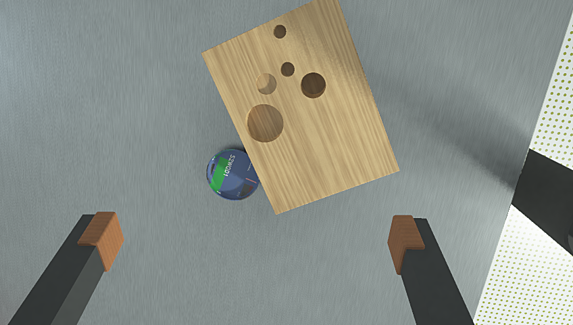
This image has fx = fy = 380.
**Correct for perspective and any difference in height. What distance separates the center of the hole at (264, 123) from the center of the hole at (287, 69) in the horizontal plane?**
0.063 metres

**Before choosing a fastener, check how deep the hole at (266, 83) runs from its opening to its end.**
0.004 metres

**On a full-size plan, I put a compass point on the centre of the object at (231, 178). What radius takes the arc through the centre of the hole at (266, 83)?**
0.125 metres

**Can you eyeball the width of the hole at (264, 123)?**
0.043 metres

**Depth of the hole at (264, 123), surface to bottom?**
0.018 metres

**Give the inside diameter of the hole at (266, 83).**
0.022 metres

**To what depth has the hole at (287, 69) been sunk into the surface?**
0.017 metres

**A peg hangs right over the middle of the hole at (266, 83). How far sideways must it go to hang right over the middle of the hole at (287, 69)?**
0.027 metres

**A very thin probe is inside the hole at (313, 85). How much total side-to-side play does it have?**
0.027 metres

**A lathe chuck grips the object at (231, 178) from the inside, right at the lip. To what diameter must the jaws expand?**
0.065 metres

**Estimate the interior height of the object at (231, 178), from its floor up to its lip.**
0.008 metres

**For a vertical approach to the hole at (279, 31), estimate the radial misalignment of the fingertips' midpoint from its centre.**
0.077 metres

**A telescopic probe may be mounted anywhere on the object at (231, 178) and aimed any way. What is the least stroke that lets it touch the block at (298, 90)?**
0.005 metres

